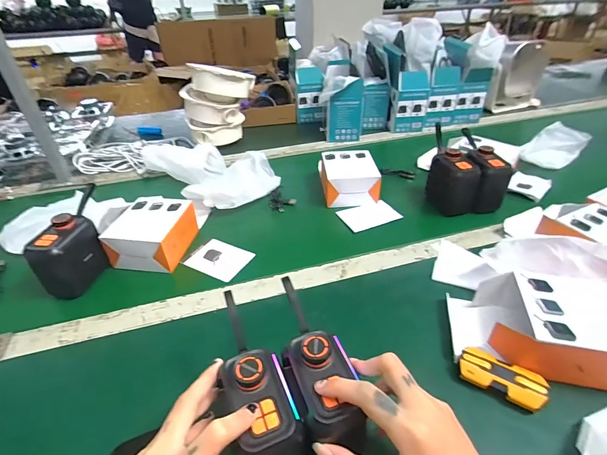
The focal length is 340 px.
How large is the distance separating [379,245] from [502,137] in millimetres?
641

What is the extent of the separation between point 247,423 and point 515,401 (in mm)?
266

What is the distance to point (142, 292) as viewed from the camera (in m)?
0.534

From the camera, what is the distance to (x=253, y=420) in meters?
0.245

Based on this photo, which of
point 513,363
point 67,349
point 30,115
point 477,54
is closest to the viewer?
point 513,363

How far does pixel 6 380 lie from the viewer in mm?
380

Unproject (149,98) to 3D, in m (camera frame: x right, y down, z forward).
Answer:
(-0.835, -0.701, 1.827)

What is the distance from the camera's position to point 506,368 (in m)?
0.350

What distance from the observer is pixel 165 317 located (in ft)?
1.448

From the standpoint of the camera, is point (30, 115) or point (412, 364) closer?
point (412, 364)

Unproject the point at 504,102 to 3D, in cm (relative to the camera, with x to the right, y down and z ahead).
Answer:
(66.8, -41.6, 112.0)

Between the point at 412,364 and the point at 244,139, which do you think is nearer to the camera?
the point at 412,364

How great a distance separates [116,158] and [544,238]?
0.878 meters

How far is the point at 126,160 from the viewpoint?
80.3 cm

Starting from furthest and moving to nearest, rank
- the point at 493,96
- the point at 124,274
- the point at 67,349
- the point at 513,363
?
the point at 493,96 → the point at 124,274 → the point at 67,349 → the point at 513,363

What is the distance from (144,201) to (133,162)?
0.274 meters

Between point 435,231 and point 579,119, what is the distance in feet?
2.341

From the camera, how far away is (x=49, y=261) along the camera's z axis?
44.5 cm

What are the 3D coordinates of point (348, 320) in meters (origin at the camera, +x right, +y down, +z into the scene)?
(0.058, 0.120, 0.432)

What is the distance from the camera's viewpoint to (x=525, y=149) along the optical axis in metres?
0.792

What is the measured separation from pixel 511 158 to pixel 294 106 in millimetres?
576

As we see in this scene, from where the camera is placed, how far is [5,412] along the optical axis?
35.3cm

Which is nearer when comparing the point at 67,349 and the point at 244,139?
the point at 67,349
